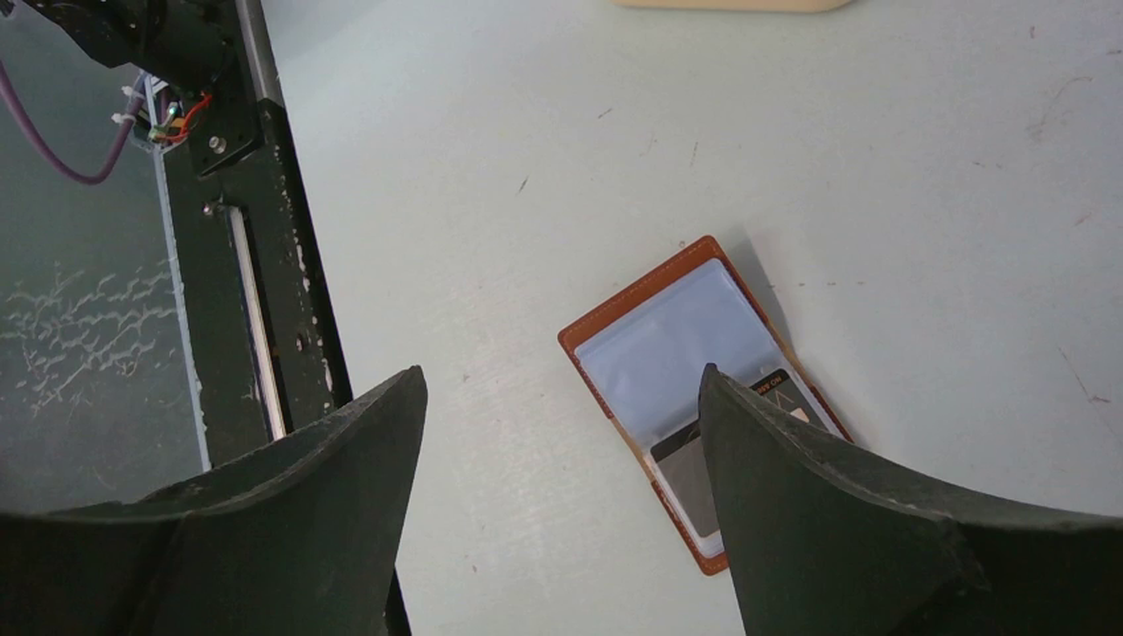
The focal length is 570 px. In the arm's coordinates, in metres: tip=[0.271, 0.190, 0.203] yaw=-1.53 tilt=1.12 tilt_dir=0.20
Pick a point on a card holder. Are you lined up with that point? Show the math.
Card holder: pixel (683, 321)
Spot straight below the gripper: (663, 410)
Error right in the picture ≈ 0.014 m
Error up in the picture ≈ 0.048 m
Picture right, in the arm's axes = (cos(yaw), sin(yaw)) = (cos(-1.53), sin(-1.53)) = (0.041, -0.999)
Picture up, in the arm's axes = (-sin(yaw), cos(yaw)) = (0.999, 0.041)
Move = error right * picture right + error up * picture up = 0.014 * (0.041, -0.999) + 0.048 * (0.999, 0.041) = (0.049, -0.012) m
Target = tip + move = (0.271, 0.190) + (0.049, -0.012) = (0.320, 0.178) m
Length of the move = sqrt(0.049^2 + (-0.012)^2) = 0.050 m
Lined up (within 0.02 m)? 0.050 >= 0.02, so no
